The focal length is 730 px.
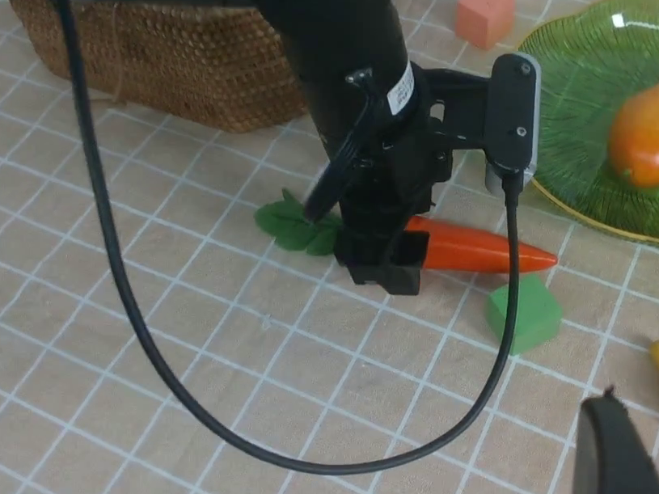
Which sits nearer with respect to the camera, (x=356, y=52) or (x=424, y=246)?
(x=356, y=52)

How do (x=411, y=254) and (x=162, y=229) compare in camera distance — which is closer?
(x=411, y=254)

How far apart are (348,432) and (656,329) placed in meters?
0.214

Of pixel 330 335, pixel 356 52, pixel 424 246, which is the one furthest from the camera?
pixel 330 335

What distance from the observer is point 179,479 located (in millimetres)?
458

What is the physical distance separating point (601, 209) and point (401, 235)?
0.194m

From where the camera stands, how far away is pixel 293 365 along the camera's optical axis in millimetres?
494

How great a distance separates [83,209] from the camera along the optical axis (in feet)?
1.953

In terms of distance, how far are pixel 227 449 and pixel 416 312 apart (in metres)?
0.153

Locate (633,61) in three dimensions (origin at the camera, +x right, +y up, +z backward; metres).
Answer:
(0.252, 0.154, -0.597)

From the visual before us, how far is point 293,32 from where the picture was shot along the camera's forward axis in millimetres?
327

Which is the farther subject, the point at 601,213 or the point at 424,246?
the point at 601,213

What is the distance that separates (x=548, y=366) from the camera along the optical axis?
464 mm

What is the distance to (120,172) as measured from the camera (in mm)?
614

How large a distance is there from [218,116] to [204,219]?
9.0 centimetres

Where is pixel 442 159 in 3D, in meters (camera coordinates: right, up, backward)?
(0.064, 0.050, -0.415)

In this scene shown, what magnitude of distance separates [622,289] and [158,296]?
32.7cm

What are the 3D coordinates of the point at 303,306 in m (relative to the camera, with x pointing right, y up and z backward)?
(-0.018, -0.042, -0.518)

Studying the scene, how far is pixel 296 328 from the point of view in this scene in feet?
1.671

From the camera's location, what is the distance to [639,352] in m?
0.461

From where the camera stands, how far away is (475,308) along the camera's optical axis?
496mm

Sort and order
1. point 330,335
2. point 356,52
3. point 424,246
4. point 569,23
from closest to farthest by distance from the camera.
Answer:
point 356,52
point 424,246
point 330,335
point 569,23

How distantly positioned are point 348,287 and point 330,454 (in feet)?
0.402
